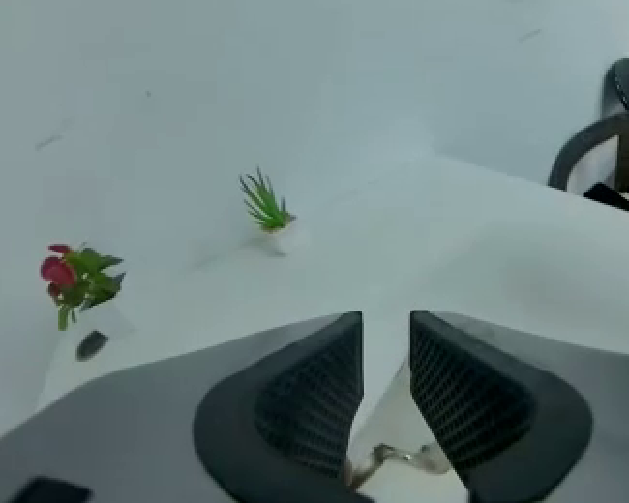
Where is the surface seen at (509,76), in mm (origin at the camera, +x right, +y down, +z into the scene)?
(514, -455, 567)

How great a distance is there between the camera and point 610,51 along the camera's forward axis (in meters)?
0.649

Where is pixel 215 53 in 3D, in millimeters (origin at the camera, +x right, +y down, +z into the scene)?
(-169, -295, 390)

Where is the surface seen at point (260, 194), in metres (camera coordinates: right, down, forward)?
(-0.083, -0.084, 0.444)

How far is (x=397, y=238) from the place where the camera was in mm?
410

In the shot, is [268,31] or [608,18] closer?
[268,31]

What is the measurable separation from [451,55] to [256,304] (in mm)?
630

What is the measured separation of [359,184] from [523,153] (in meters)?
0.577

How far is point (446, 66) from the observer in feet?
1.665

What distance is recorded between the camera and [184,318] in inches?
17.26

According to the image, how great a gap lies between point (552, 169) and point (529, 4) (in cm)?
58.3

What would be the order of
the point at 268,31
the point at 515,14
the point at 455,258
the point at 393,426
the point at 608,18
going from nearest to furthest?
the point at 393,426, the point at 455,258, the point at 268,31, the point at 515,14, the point at 608,18

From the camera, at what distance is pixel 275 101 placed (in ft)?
1.487

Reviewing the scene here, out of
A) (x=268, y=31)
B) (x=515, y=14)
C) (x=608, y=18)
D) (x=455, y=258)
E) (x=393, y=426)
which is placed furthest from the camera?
(x=608, y=18)

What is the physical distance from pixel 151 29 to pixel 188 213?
0.297 metres

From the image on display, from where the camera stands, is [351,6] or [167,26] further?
[351,6]

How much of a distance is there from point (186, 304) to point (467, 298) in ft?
1.297

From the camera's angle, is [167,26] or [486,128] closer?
[167,26]

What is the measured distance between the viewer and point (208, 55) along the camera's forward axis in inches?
15.29

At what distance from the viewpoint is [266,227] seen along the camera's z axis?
0.461 metres

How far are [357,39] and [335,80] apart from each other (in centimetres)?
9.0

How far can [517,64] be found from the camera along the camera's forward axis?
0.556 metres

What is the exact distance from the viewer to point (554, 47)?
1.844ft
